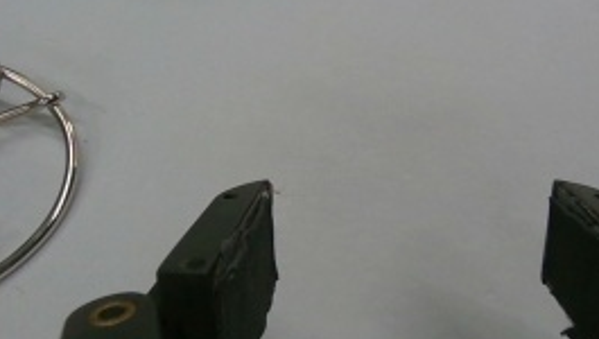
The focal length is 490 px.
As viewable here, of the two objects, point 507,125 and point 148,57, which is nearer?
point 507,125

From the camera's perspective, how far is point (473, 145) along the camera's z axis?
6.19 inches

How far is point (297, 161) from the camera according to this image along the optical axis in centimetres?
16.3

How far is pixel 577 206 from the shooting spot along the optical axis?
0.083m

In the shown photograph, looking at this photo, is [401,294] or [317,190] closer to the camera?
[401,294]

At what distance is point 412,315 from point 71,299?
9.6 centimetres

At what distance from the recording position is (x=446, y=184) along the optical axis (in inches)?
5.92

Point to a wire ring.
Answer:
[25,197]

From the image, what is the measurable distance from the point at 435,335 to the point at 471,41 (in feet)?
0.379

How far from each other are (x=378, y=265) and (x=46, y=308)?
0.094 meters

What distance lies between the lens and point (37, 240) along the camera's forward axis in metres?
0.156

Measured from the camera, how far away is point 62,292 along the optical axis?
0.148 meters

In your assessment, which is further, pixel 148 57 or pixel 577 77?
pixel 148 57

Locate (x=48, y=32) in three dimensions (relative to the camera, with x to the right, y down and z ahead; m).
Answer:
(-0.101, -0.055, 0.217)

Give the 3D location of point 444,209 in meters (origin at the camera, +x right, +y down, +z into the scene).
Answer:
(0.044, 0.012, 0.146)

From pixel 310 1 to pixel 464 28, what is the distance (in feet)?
0.213

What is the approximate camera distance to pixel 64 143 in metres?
0.180

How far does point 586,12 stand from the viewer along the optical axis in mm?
186
